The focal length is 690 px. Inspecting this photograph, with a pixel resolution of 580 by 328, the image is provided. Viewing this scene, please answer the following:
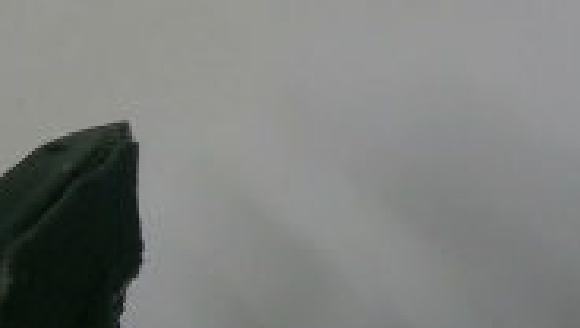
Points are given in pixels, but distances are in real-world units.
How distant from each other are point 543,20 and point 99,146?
0.132 metres

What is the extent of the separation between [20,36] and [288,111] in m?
0.092

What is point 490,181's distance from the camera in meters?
0.151

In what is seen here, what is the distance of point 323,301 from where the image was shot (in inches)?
5.61

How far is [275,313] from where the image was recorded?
0.470 ft

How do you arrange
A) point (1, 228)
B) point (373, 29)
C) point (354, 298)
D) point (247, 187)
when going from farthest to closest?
point (373, 29)
point (247, 187)
point (354, 298)
point (1, 228)

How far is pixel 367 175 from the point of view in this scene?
15.8 cm

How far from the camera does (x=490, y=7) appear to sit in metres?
0.181

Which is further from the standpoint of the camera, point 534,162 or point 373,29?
point 373,29

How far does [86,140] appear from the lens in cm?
8.7

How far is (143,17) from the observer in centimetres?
20.6

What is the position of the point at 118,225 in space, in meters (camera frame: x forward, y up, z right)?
(0.086, -0.007, -0.021)

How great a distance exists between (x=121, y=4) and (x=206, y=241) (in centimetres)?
9.2

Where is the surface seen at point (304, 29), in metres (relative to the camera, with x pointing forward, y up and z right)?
(0.190, 0.038, 0.004)

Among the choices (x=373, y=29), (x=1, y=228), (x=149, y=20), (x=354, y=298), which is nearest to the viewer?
(x=1, y=228)

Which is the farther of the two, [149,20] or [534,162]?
[149,20]

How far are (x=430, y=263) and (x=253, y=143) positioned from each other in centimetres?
5.4

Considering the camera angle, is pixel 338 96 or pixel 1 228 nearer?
pixel 1 228

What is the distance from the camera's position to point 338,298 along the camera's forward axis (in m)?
0.142

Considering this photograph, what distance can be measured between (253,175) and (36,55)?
8.4 centimetres

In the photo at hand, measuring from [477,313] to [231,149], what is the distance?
2.79 inches

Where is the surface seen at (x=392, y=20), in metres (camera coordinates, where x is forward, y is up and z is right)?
(0.186, 0.040, 0.029)

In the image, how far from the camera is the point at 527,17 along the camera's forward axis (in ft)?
0.579
